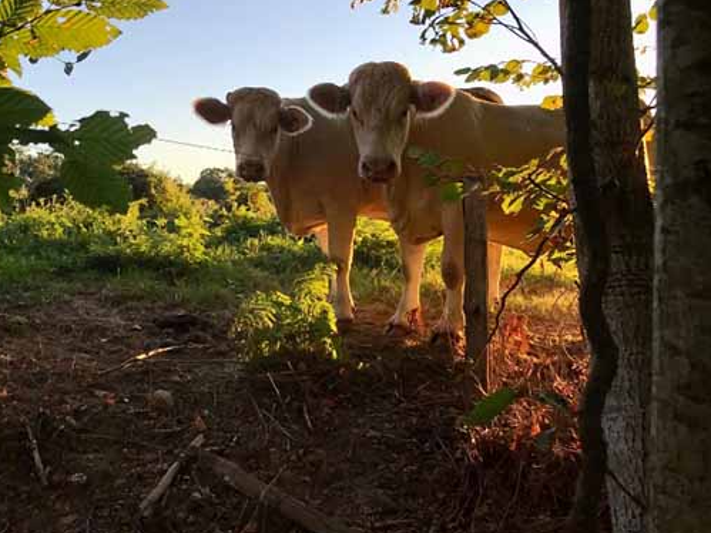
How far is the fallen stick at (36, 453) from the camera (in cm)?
286.6
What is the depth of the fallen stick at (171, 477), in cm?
272.1
